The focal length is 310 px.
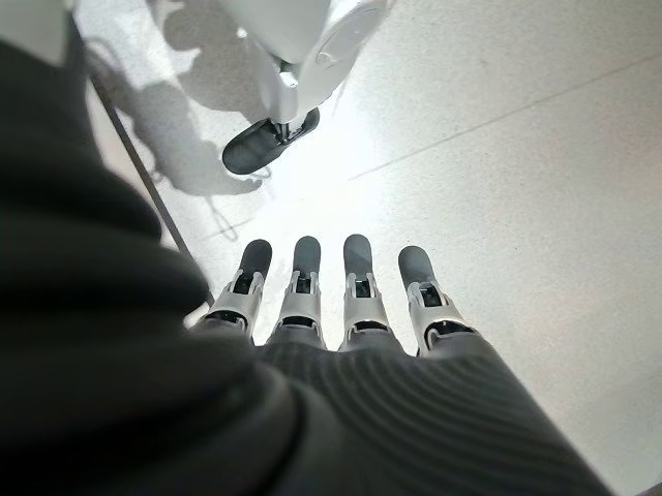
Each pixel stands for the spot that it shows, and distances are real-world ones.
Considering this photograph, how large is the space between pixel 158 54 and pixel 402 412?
1.899ft

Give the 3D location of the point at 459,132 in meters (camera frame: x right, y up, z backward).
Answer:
(0.269, 0.211, -0.538)

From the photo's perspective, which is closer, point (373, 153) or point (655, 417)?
point (373, 153)

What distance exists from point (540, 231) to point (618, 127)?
0.747ft

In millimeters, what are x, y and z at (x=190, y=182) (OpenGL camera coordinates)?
(-191, 120, -519)

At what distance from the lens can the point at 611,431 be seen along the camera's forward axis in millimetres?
729

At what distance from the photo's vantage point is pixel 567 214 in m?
0.587

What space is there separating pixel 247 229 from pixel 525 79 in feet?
1.777

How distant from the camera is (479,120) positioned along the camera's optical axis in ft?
1.756

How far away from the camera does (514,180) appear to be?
565 millimetres

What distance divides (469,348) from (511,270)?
0.646m

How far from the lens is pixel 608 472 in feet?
2.513

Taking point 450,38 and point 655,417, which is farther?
point 655,417

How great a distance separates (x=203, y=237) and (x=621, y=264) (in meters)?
0.820

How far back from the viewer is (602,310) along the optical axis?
64.0 centimetres

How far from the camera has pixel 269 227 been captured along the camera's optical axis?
554 millimetres

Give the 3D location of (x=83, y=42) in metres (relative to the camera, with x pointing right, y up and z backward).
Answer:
(-0.325, 0.311, -0.449)

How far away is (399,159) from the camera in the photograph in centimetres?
54.3

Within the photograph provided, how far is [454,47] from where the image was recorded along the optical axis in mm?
503

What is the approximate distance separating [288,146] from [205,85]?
0.513 ft

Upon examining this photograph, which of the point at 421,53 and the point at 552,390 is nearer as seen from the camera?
the point at 421,53
